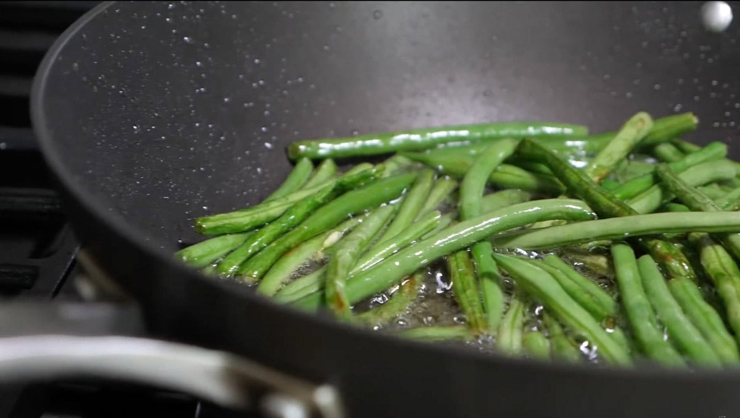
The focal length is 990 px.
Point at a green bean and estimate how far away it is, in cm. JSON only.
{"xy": [451, 245], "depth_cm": 34.4}
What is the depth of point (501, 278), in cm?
34.1
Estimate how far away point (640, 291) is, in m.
0.324
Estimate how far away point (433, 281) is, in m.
0.351
